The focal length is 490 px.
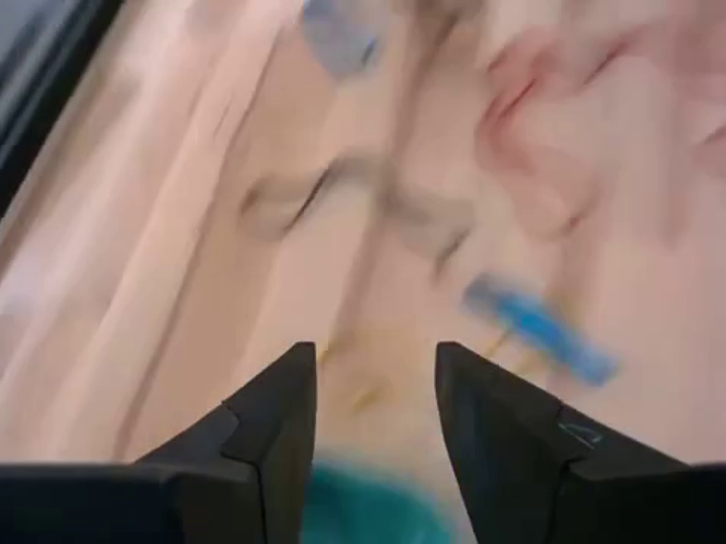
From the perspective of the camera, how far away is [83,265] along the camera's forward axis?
286 millimetres

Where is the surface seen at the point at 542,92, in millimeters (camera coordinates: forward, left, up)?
(323, -115, 115)

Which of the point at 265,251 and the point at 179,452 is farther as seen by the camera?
the point at 265,251

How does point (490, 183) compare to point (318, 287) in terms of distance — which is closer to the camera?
point (318, 287)

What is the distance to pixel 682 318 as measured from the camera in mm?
268

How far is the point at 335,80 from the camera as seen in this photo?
0.33m

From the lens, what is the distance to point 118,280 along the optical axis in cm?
28.2

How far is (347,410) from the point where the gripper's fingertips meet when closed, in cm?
15.4

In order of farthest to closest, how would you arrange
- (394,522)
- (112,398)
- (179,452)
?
1. (112,398)
2. (394,522)
3. (179,452)

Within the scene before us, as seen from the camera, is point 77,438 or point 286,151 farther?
point 286,151

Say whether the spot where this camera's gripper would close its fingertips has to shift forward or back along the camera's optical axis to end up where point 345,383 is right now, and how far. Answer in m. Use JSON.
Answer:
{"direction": "forward", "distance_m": 0.149}

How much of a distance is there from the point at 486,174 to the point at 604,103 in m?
0.09

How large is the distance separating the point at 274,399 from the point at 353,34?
0.33 meters

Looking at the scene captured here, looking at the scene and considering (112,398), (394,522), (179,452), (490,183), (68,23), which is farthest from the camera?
(68,23)

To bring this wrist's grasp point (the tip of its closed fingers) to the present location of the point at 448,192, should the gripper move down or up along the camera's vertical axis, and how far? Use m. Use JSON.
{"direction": "up", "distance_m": 0.068}

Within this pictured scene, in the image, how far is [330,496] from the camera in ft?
0.79

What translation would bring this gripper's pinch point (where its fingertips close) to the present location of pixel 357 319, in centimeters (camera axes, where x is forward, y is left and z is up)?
(16.1, 0.7, -0.6)

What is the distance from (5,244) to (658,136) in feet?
1.35

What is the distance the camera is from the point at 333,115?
320mm

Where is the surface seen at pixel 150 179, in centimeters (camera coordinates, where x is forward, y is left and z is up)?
(30.7, 13.7, 6.0)

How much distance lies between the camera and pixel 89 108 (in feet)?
1.08

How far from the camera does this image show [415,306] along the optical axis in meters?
0.27

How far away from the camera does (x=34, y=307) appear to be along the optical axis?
0.910 feet

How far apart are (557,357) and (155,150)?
0.900 feet

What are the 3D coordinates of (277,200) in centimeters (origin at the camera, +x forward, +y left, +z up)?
(29.9, 5.3, 4.4)

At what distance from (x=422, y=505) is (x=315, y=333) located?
0.334 ft

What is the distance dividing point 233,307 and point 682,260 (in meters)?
0.25
